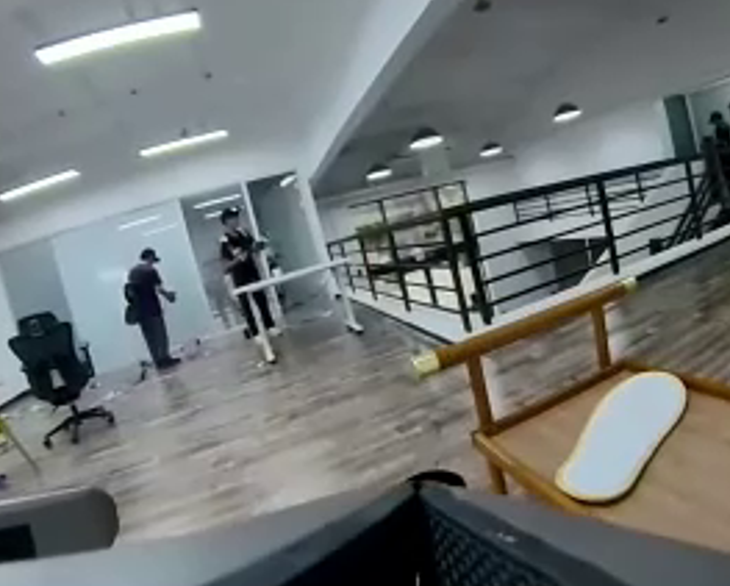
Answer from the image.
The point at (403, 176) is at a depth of 639.5 cm.
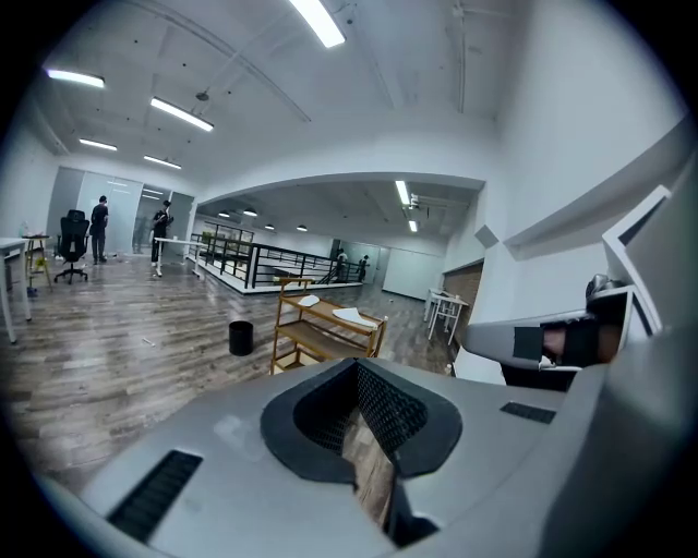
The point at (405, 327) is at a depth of 306.2 cm.
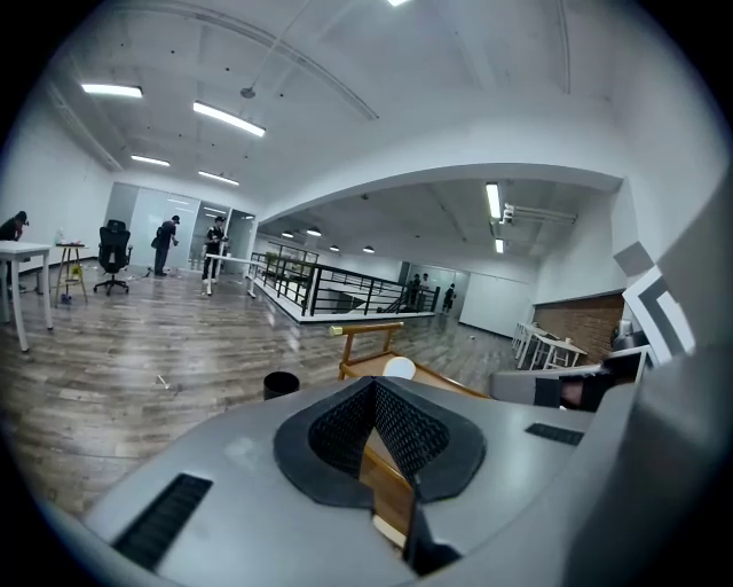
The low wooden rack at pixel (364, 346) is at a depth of 240.7 cm.
